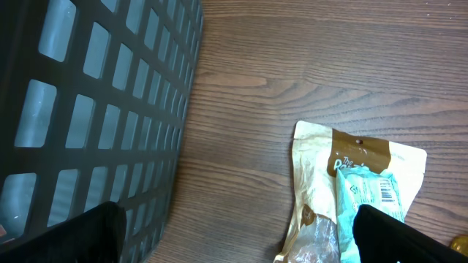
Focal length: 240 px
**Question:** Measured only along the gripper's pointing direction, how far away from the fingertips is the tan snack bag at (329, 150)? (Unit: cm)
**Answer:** around 16.5 cm

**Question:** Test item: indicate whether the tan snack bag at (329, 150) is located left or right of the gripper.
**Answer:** right

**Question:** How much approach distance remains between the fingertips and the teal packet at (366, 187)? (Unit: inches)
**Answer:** around 4.9 in

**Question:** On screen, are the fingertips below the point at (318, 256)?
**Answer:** no

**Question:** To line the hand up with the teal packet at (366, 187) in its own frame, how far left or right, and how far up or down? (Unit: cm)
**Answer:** 13.8 cm right, 8.8 cm down

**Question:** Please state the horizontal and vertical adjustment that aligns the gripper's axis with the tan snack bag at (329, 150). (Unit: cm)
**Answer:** 10.9 cm right, 6.6 cm down

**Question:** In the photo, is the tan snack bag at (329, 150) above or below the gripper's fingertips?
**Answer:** above

